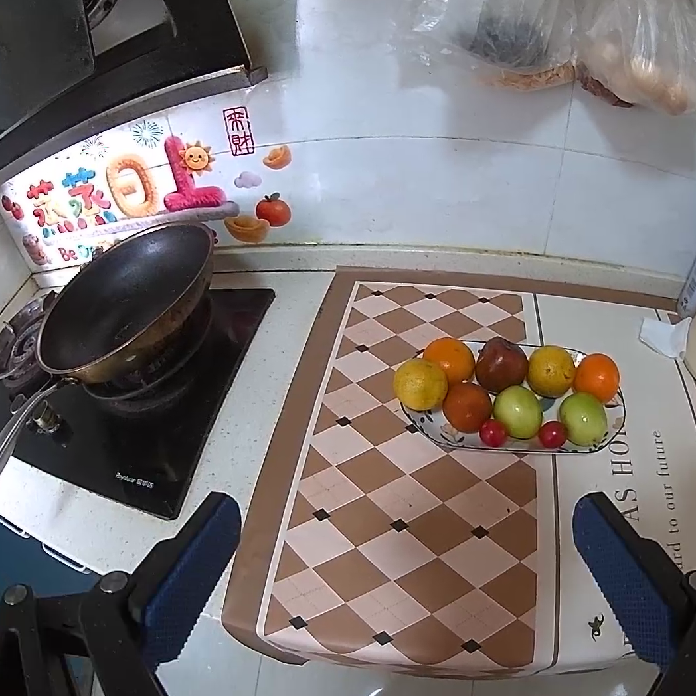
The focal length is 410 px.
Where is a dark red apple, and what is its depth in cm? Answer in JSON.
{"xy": [500, 364], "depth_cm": 45.3}
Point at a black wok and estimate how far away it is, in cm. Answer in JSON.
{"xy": [126, 307], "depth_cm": 54.0}
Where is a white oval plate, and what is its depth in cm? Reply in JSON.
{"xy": [613, 434], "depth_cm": 42.9}
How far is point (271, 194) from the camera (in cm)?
58.4
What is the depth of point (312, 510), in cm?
41.3
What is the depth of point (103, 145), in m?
0.491
